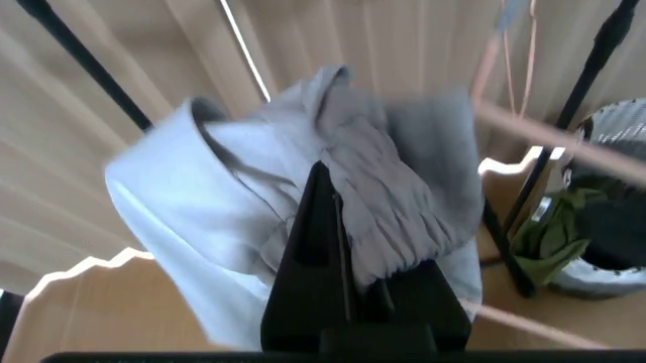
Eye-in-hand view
> Find the distance between pixel (42, 183) and the camera. (in centimetres) Round it. Format: JSON
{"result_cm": 95}
> Of pixel (492, 305) and pixel (358, 42), which has the smaller depth? Format: JSON
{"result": "pixel (358, 42)"}
> Distance of pixel (564, 318) relative to pixel (271, 41) (centimetres)? Round it. Format: JSON
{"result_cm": 109}
> What's the camera depth reading for pixel (271, 41) (centimetres)? Round it. Format: JSON
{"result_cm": 70}
